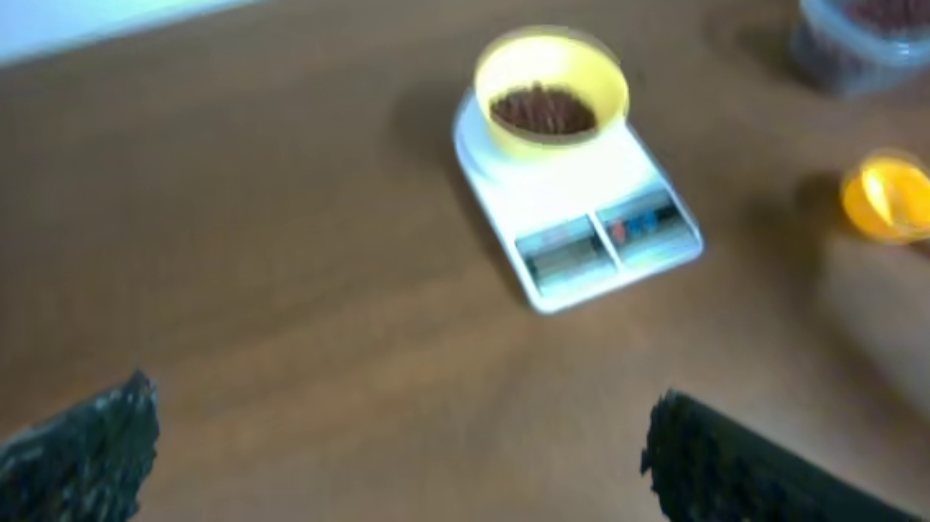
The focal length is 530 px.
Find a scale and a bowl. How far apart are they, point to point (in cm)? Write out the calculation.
Scale: pixel (595, 225), depth ≈ 42.9 cm
Bowl: pixel (550, 56), depth ≈ 45.7 cm
Gap across the image ≈ 14.8 cm
Depth gap = 45.7 - 42.9 = 2.8 cm
Distance = √(gap across the image² + depth gap²) = √(14.8² + 2.8²) = 15.1 cm
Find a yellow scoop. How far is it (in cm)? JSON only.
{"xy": [889, 187], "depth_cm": 42.7}
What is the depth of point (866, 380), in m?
0.382
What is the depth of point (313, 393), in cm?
38.6
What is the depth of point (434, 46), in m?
0.574
